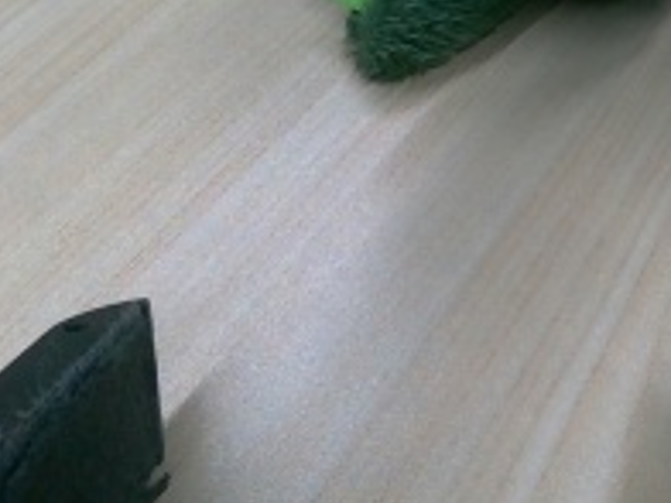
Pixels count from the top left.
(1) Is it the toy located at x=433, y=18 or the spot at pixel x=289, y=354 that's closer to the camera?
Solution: Closer: the spot at pixel x=289, y=354
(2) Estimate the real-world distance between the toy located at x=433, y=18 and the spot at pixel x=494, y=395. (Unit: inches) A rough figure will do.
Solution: Just about 3 inches.
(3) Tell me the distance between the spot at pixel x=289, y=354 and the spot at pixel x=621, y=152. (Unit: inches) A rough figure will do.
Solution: Just about 3 inches.
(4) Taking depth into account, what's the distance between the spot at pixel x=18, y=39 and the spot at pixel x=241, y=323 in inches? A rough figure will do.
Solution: It's about 3 inches.
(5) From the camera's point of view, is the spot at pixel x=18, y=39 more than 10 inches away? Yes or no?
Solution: no
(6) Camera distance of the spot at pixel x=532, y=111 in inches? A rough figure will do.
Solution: About 5 inches from the camera.
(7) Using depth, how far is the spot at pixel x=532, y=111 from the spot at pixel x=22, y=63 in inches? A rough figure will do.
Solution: About 4 inches apart.
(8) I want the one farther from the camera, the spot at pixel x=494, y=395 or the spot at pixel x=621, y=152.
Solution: The spot at pixel x=621, y=152 is further.
